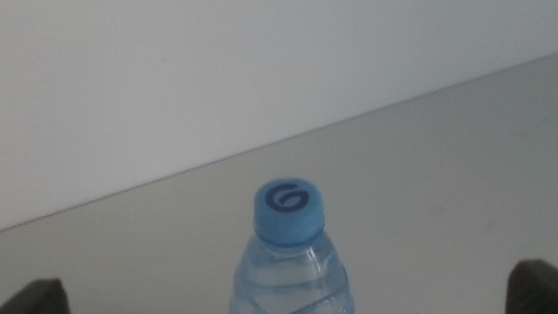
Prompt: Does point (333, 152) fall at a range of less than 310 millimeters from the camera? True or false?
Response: False

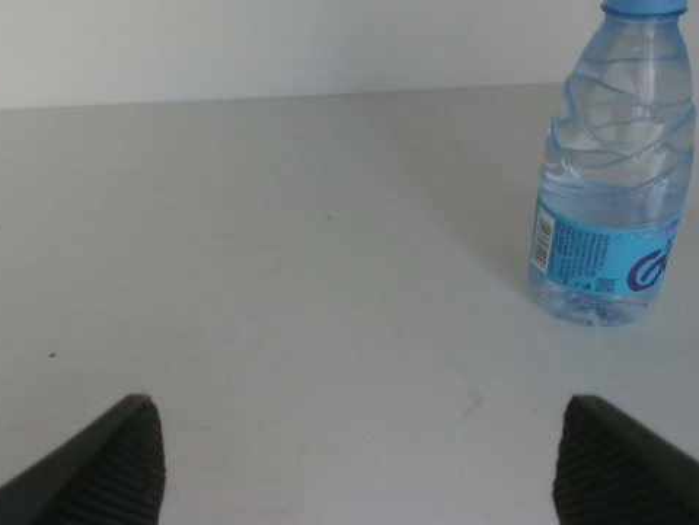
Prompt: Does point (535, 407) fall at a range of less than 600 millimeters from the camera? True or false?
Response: True

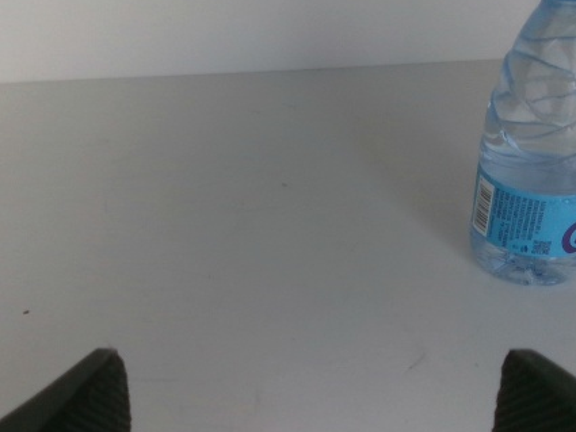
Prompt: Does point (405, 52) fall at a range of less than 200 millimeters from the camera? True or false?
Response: False

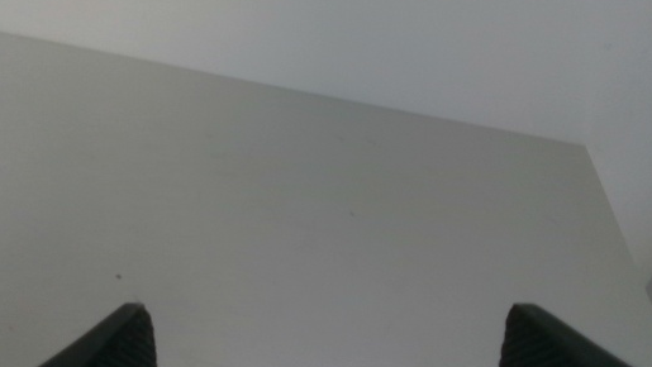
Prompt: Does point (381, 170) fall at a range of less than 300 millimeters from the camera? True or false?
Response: False

